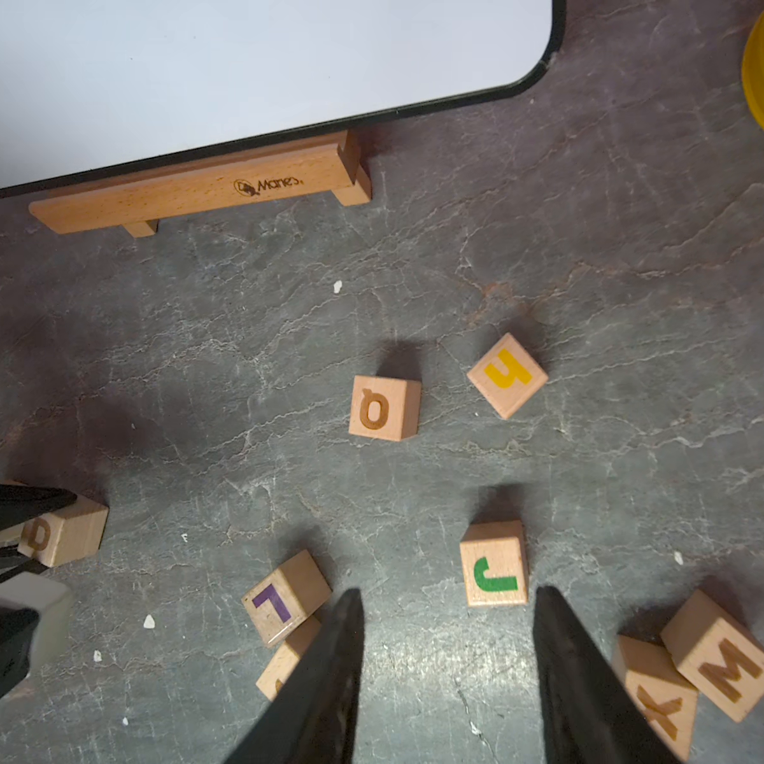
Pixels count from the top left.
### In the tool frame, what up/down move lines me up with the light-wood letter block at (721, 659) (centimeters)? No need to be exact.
For the arm to point straight at the light-wood letter block at (721, 659), its up/down shift in the gripper's frame is 10 cm down.

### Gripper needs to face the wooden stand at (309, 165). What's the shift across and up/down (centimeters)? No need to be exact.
Jog 7 cm to the left and 8 cm up.

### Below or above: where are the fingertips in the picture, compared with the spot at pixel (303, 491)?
In the picture, the fingertips are below the spot at pixel (303, 491).

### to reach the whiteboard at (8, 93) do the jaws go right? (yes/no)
no

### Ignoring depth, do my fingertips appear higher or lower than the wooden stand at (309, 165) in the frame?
The fingertips are lower in the frame.

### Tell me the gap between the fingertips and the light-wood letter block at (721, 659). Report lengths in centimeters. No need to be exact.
That's about 16 cm.

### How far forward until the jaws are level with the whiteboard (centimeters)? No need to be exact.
18 cm ahead.

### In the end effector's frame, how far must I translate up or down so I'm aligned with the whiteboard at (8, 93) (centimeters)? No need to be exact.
The up/down move of the end effector in its own frame that lines it up with the whiteboard at (8, 93) is 11 cm up.

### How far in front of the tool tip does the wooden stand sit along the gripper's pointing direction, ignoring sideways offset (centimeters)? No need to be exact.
Something like 16 cm.

